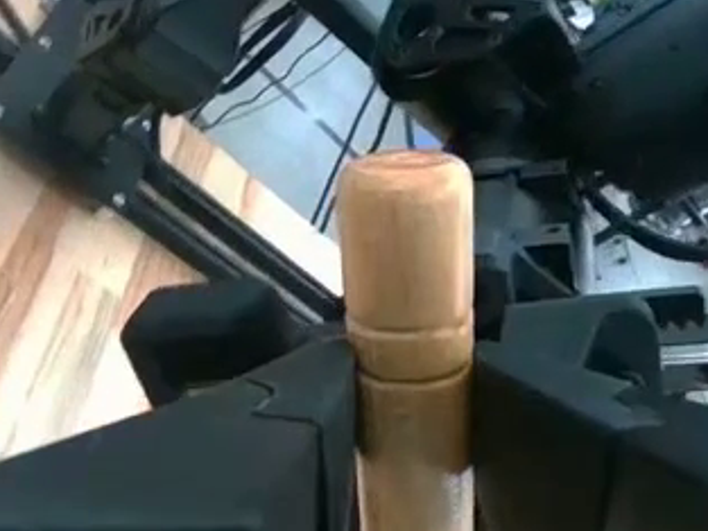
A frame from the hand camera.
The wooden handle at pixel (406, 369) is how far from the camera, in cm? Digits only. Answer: 9.2
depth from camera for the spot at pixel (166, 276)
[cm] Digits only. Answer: 60.2
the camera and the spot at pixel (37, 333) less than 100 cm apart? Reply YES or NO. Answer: YES
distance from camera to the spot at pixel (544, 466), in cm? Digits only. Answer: 7.5
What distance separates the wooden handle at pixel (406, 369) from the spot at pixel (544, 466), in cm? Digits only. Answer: 2.2
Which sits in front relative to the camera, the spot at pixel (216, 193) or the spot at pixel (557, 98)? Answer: spot at pixel (557, 98)
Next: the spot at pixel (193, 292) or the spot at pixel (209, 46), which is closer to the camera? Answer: spot at pixel (193, 292)
